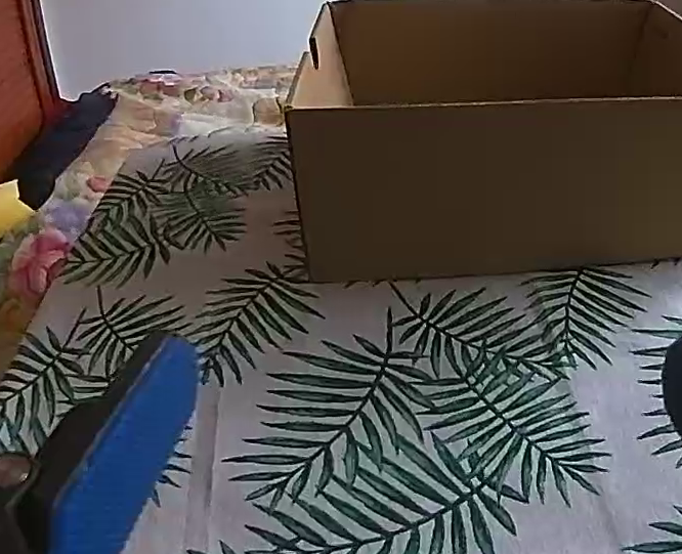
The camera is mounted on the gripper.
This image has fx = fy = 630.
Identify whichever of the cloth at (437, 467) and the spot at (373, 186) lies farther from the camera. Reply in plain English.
The spot at (373, 186).
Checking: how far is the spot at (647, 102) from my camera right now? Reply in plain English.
Depth: 31.0 centimetres.
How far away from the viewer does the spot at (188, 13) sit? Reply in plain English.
Around 210.8 centimetres.
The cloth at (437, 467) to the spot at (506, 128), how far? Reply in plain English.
18.1 centimetres or so.
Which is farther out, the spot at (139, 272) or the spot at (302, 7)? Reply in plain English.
The spot at (302, 7), I'd say.
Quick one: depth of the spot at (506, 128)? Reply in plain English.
Looks like 32.5 centimetres.
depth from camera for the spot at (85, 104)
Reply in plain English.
124.6 centimetres from the camera.
